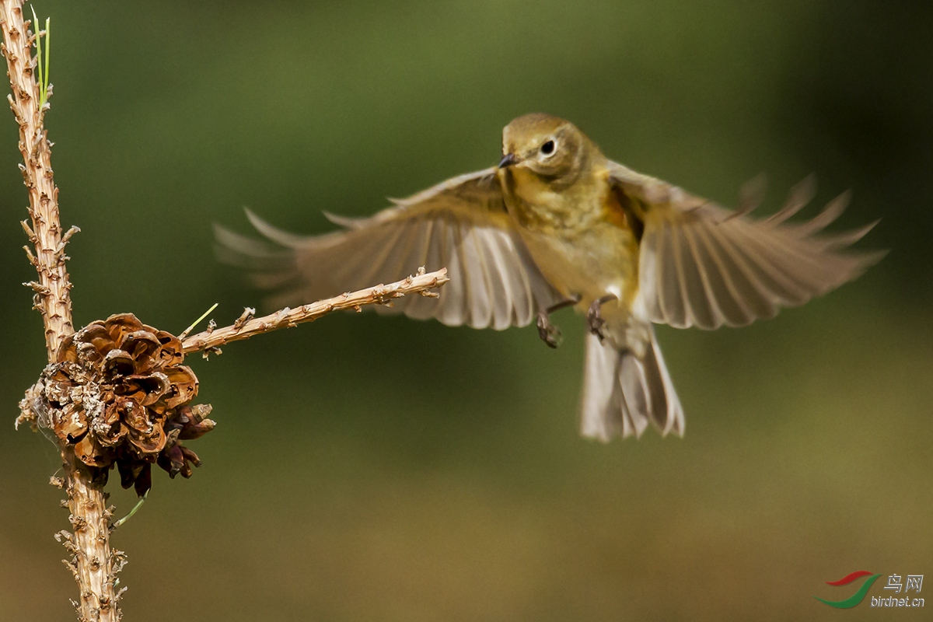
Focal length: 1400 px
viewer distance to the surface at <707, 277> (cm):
56.2
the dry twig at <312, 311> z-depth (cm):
38.1
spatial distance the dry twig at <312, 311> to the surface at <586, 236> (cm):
20.2
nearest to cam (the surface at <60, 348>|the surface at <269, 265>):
surface at <60, 348>
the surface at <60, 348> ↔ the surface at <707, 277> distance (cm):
28.3
